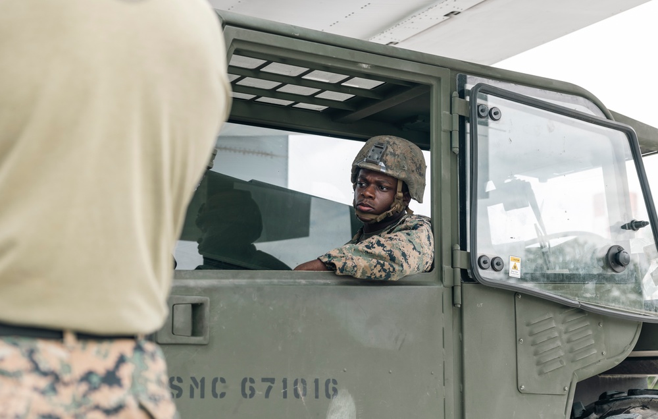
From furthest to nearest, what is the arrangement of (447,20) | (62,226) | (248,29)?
(447,20) > (248,29) > (62,226)

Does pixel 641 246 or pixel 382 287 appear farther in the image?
pixel 641 246

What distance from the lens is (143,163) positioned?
1.00 metres

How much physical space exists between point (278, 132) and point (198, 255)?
30.9 inches

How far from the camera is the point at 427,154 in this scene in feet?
12.5

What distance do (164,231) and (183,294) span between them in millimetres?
1217

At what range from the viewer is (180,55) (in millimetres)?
1014

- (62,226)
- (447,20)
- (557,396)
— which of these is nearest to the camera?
(62,226)

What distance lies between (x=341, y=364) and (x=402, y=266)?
1.33 ft

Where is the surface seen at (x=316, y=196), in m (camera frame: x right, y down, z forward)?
(-0.07, -0.07, 3.76)

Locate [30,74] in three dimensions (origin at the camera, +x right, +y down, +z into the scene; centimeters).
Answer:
(-39, -18, 92)

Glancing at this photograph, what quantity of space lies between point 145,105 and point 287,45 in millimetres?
1459

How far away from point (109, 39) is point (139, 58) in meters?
0.05

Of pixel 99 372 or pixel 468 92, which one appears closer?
pixel 99 372

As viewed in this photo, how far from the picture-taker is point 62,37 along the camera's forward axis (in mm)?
936

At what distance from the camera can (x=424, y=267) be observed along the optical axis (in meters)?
2.64

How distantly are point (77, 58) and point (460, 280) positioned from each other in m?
1.93

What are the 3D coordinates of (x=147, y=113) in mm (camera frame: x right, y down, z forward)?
(-254, -134, 986)

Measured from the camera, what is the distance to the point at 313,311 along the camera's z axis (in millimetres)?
2385

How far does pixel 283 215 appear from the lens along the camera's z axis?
3746 mm

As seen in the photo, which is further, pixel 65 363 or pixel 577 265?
pixel 577 265

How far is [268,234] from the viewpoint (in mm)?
3719

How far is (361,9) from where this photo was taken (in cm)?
447
